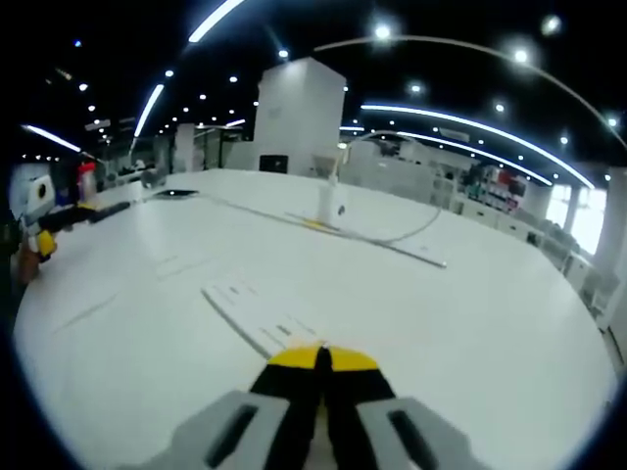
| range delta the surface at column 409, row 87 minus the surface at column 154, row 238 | 2.677 meters. |
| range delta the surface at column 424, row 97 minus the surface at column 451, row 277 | 2.831 meters. |
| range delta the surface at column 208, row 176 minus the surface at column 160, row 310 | 0.804 meters. |
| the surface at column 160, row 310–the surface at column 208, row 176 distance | 1.024 meters. |
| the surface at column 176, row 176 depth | 0.984 meters. |
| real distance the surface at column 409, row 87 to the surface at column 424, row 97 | 0.447 meters. |
